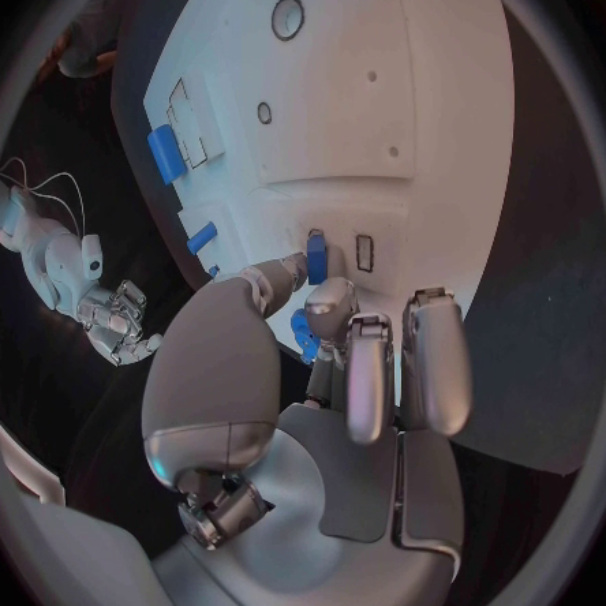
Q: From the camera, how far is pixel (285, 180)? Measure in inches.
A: 4.7 inches
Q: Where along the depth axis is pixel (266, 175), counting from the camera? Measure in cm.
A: 12.5 centimeters
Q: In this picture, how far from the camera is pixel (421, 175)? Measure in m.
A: 0.076 meters
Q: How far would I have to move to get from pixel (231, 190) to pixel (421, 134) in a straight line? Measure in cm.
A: 17.0 centimeters
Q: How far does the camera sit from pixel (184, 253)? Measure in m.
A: 0.412 meters
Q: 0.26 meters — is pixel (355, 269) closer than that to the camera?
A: Yes
